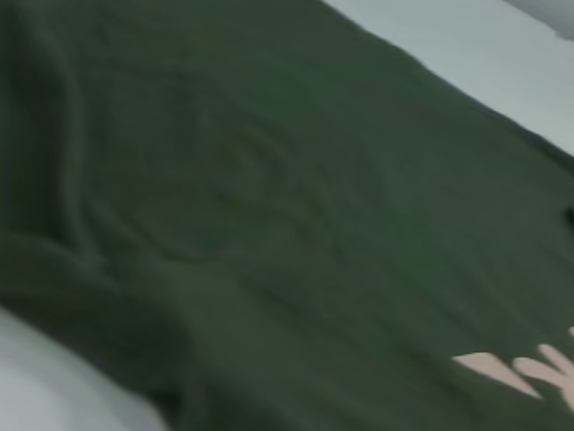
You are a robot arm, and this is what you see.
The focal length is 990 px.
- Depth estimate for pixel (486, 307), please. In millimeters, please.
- around 464 mm
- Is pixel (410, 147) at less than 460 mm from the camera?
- nope
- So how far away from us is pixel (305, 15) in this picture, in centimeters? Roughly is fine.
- around 75 cm
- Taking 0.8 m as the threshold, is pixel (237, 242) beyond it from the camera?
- nope
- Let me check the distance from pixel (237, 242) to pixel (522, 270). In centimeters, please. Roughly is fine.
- around 16 cm
